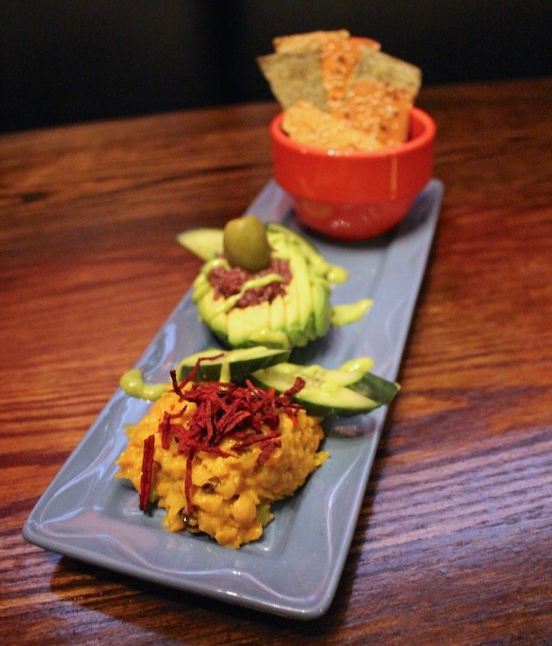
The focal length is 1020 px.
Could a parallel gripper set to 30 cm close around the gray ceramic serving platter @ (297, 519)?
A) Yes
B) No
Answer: A
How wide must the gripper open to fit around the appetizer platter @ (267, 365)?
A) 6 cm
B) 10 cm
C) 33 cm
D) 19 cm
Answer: B
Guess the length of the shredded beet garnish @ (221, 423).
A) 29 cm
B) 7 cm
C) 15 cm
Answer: B
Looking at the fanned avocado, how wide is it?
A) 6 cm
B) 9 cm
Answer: A
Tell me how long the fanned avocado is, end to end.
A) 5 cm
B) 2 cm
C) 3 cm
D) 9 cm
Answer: D
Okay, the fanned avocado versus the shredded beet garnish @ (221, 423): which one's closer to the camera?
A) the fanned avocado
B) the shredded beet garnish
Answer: B
